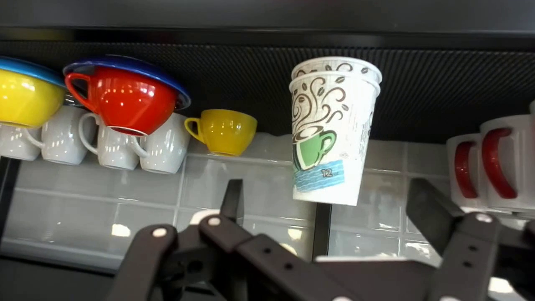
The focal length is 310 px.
If every pixel's y is replaced by the image height minus y, which side of the red cup at column 131, row 98 does the yellow cup at column 225, row 126 land on, right or left? Right
Supposing the image were spun a quarter turn twice, would the red cup at column 131, row 98 lie to the right or left of the patterned white paper cup at column 342, row 64? Right
Which way would a fan aimed from the patterned white paper cup at column 342, row 64 at the yellow cup at column 225, row 126 push the air, right or left as seen by the camera? Left
